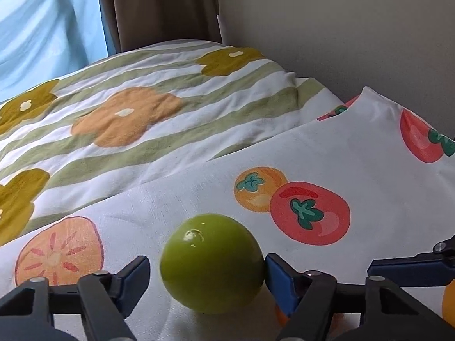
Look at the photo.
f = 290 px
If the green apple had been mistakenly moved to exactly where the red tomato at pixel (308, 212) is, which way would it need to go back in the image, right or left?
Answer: left
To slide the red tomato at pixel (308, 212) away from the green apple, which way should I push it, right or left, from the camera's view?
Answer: right
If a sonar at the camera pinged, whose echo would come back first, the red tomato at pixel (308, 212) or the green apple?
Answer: the green apple
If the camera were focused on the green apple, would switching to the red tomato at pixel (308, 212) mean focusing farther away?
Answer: yes
